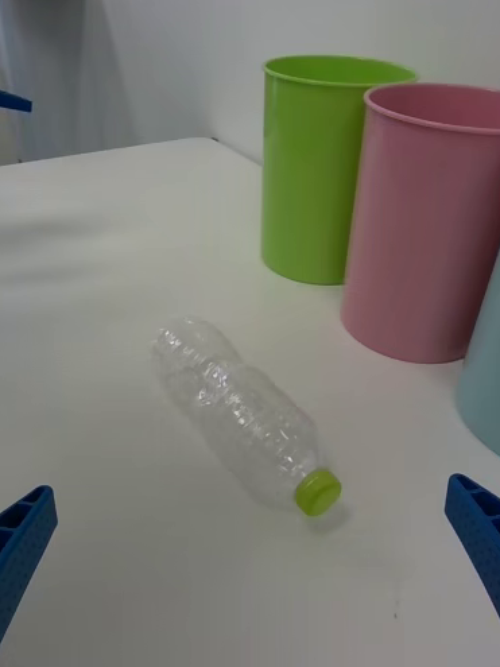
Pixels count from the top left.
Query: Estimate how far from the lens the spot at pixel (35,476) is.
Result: 394 mm
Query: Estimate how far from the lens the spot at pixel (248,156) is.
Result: 1017 mm
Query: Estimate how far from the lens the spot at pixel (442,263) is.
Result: 451 mm
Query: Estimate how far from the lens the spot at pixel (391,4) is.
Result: 651 mm
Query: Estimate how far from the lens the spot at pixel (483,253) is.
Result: 446 mm
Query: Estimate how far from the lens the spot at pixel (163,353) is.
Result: 477 mm
